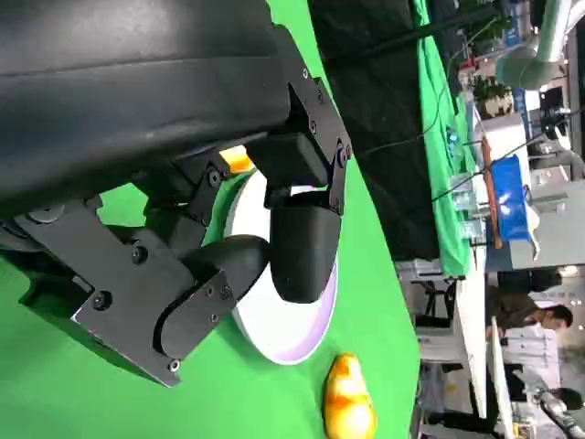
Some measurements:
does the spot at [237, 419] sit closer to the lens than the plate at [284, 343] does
yes
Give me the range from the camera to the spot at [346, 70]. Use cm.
92.8 centimeters
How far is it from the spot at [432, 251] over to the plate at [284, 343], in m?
0.855 meters
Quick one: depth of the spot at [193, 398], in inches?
10.1 inches
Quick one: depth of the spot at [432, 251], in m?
1.096 meters
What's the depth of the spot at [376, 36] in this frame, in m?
0.861 meters
